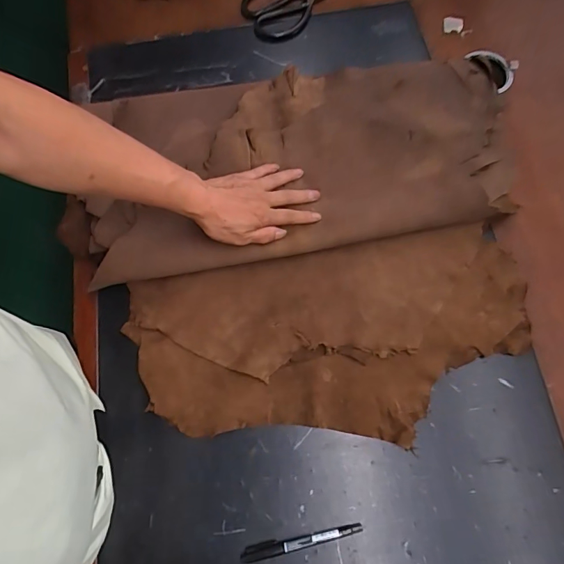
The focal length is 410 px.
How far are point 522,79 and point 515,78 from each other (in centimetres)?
1.3

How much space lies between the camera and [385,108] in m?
0.62

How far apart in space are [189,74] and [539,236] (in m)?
0.62

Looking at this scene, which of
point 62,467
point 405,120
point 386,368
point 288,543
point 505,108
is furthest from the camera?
point 505,108

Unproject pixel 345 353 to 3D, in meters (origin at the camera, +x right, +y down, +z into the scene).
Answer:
(0.082, 0.093, 0.540)

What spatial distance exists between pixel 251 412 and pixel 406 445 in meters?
0.19

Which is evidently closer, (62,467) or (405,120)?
(62,467)

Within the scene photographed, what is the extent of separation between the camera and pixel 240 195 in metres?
0.52

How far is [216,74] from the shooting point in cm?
71.6

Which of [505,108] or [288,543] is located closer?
[288,543]

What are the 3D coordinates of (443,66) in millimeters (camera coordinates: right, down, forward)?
(260, -346, 664)

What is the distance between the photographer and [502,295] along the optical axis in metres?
0.58

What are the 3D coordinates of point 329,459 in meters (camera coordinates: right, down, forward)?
(0.058, 0.219, 0.509)

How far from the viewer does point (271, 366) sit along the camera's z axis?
21.08 inches

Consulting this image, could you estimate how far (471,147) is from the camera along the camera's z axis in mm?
620

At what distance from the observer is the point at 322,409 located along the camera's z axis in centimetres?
52.2

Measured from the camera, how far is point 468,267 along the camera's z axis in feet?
1.91

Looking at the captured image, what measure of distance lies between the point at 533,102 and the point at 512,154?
6.10 inches

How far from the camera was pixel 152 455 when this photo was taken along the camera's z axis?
1.667ft

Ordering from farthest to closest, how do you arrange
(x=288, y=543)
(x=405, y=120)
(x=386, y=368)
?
(x=405, y=120) > (x=386, y=368) > (x=288, y=543)

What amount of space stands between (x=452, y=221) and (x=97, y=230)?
49.7 centimetres

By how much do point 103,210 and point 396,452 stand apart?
19.85 inches

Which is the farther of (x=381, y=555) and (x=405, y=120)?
(x=405, y=120)
